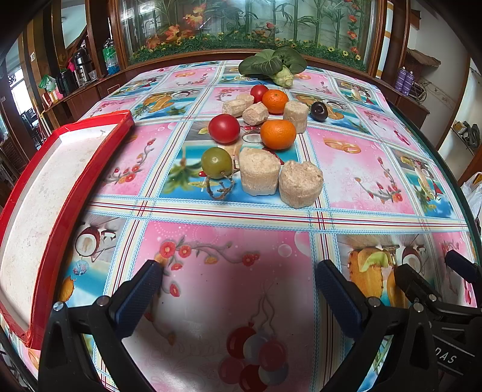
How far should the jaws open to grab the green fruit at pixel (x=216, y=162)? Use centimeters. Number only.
2.4
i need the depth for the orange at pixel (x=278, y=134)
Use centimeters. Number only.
15.6
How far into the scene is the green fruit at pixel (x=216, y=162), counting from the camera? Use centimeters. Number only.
14.0
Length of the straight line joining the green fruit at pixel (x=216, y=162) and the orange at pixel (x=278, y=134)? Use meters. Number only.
0.064
